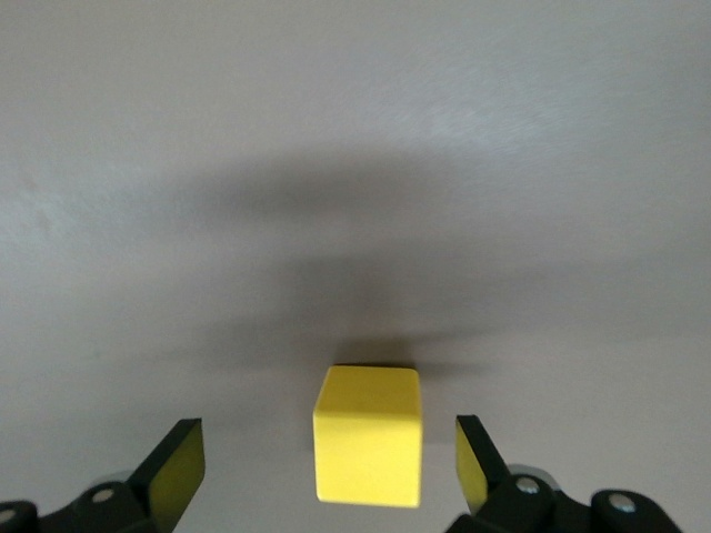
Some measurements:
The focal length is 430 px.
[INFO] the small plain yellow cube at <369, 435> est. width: 5 centimeters
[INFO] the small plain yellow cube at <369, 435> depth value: 20 centimeters
